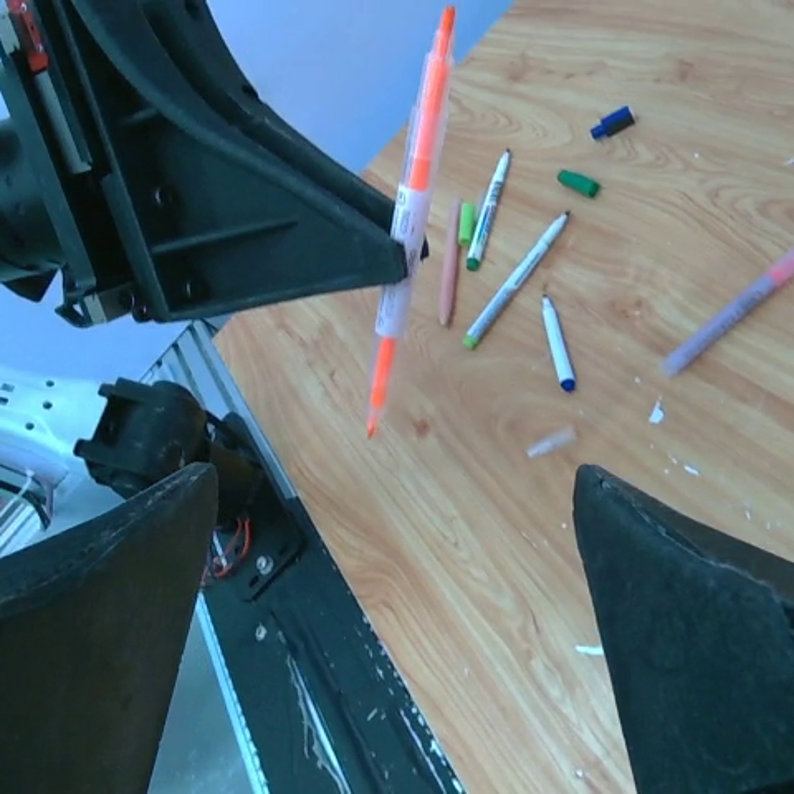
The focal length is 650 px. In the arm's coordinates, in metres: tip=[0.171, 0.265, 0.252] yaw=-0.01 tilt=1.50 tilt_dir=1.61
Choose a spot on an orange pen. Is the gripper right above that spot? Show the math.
Orange pen: pixel (430, 111)
Where the gripper would land: (658, 674)
Gap right in the picture ≈ 0.033 m (measured parallel to the ground, though from here the point appears left of the landing spot)
Gap up in the picture ≈ 0.089 m
Picture right, in the arm's axes = (cos(yaw), sin(yaw)) = (cos(-0.01), sin(-0.01)) = (1.000, -0.010)
Picture up, in the arm's axes = (-sin(yaw), cos(yaw)) = (0.010, 1.000)
Move = gap right · picture right + gap up · picture up = 0.033 · (1.000, -0.010) + 0.089 · (0.010, 1.000) = (0.034, 0.089) m
Target = tip + move = (0.171, 0.265) + (0.034, 0.089) = (0.205, 0.354) m
Distance to move = √(0.034² + 0.089²) = 0.095 m
Lined up (within 0.02 m)? 0.095 ≥ 0.02, so no
